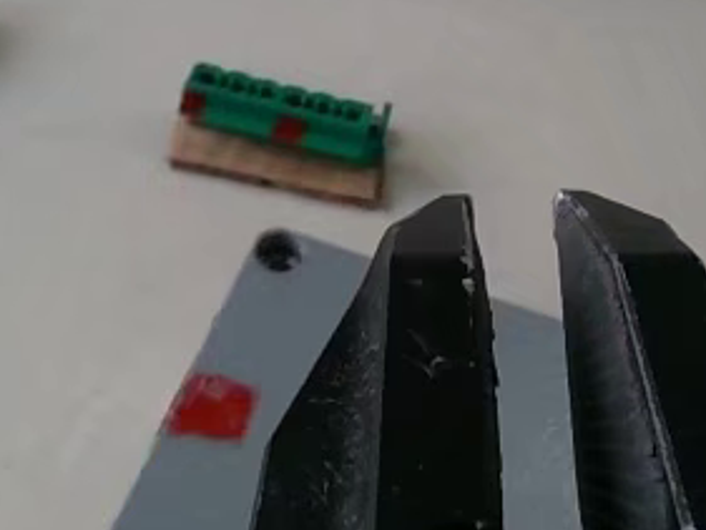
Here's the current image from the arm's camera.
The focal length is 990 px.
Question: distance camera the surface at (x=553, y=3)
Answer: 28.2 cm

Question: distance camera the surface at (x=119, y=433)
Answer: 20.0 cm

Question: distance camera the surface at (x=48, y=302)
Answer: 21.4 cm

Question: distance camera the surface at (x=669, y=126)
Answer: 25.9 cm

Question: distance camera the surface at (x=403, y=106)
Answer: 25.3 cm

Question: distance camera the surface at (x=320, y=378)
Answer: 7.6 cm

